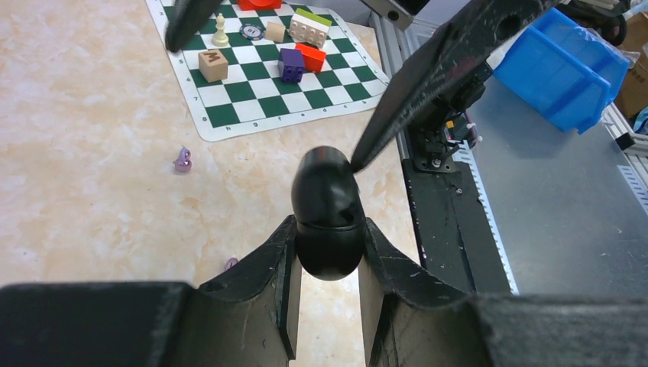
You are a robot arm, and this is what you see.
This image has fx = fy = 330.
Between the black rounded charging case near column 327, row 215 and the spot at pixel column 456, row 141, the one that comes first in depth is the black rounded charging case near column 327, row 215.
The blue bin near column 566, row 69 appears at a camera distance of 22.9 in.
Of the spot at pixel column 536, row 60 and the spot at pixel column 149, row 21, the camera is farther from the spot at pixel column 536, row 60.
The picture puts the spot at pixel column 425, row 349 at a depth of 2.2 in.
Along the camera's viewing axis, the spot at pixel column 51, row 186 is 13.3 in out.
